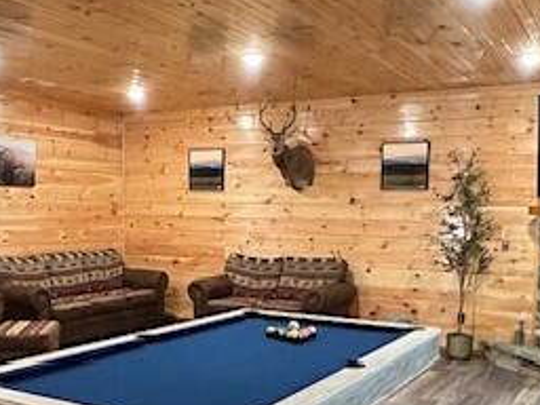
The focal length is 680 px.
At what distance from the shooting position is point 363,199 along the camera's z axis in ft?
23.2

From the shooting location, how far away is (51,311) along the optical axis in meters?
6.07

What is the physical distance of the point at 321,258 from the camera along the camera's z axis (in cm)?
717

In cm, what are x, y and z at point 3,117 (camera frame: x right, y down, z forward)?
(-267, -82, 688)

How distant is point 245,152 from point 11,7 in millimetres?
3874

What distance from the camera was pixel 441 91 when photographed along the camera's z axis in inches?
262

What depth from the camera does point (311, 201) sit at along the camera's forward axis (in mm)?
7346

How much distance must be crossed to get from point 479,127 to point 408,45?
6.29 feet

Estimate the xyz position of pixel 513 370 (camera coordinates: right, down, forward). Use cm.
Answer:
(212, 147, 579)

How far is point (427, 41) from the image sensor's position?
480 centimetres

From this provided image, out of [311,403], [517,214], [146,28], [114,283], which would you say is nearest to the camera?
[311,403]

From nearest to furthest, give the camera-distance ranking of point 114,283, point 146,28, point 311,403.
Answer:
point 311,403, point 146,28, point 114,283

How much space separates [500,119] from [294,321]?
11.7 feet

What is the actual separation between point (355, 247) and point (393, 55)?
240cm

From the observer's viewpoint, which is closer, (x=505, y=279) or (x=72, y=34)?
(x=72, y=34)

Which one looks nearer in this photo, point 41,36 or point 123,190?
point 41,36

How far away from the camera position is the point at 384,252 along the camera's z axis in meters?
6.94

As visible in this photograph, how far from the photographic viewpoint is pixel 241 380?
2.54m

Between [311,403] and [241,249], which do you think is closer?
[311,403]

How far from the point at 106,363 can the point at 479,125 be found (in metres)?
4.77

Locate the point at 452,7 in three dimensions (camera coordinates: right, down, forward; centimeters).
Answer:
(104, -109, 402)

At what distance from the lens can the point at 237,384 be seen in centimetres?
247

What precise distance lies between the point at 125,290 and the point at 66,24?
3.67 metres
